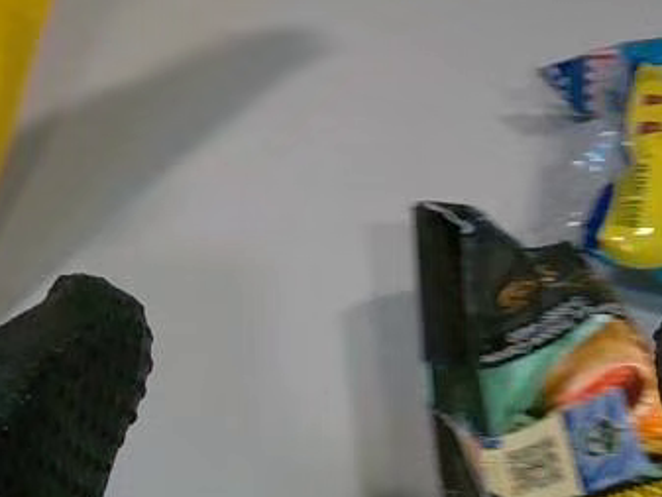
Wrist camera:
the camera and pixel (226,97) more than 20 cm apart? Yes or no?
Yes
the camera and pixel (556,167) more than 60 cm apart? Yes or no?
No
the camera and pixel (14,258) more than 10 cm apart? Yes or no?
Yes
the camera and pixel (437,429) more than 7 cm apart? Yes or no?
Yes
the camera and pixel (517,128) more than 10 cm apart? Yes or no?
Yes
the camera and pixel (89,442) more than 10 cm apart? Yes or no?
No
